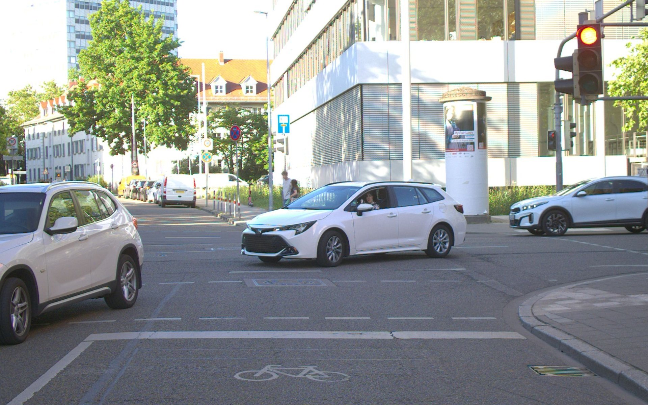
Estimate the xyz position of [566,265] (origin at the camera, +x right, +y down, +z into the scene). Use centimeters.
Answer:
(413, 112, 1953)

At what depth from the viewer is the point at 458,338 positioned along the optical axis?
11433 mm

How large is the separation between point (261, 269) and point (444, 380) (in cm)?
1021

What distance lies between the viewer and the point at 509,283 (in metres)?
16.8

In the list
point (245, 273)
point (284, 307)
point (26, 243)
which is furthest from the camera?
point (245, 273)

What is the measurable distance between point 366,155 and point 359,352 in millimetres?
38279

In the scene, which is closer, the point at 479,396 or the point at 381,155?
the point at 479,396

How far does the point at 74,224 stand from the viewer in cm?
1223

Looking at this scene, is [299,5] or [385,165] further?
[299,5]

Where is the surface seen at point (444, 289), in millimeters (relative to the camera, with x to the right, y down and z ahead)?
(1707, 1256, 16041)

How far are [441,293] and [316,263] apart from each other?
4881 mm

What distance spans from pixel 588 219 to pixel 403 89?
19.2 meters

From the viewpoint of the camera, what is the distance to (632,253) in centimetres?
2211

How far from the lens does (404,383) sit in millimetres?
8907

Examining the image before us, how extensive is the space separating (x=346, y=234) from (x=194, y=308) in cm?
630

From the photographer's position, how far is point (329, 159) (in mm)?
62451

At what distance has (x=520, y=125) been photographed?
47720mm

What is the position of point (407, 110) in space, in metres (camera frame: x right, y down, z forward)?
(3.50, -3.55, 47.19)

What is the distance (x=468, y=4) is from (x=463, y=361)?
38.9 metres

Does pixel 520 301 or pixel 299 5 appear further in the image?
pixel 299 5

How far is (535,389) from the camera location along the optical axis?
8.83 m

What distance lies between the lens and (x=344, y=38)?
5601 cm

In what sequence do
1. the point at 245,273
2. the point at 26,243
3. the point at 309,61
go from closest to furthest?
the point at 26,243 → the point at 245,273 → the point at 309,61
